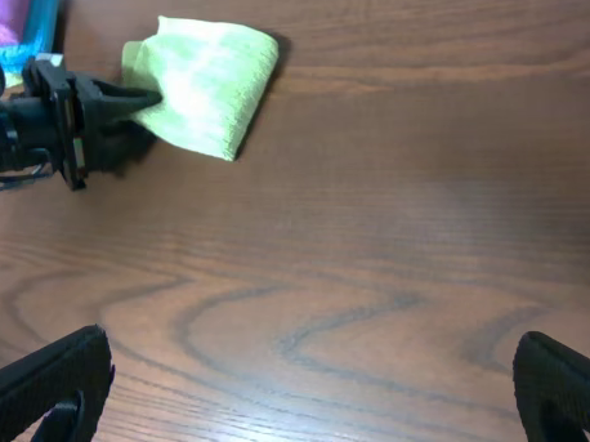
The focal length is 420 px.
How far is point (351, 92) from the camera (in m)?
0.381
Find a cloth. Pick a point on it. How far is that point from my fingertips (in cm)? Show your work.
Where the fingertips would meet: at (307, 361), depth ≈ 9.5 cm
Cloth: at (204, 62), depth ≈ 38.6 cm
Forward = object depth − fingertip depth = 38.6 − 9.5 = 29.1 cm
Right of the fingertips ≈ -9.6 cm
Down from the fingertips ≈ -17.0 cm
Distance = √(forward² + right² + down²) = √(29.1² + (-9.6)² + (-17.0)²) = 35.0 cm
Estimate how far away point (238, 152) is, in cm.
39.6
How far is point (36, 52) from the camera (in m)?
0.505
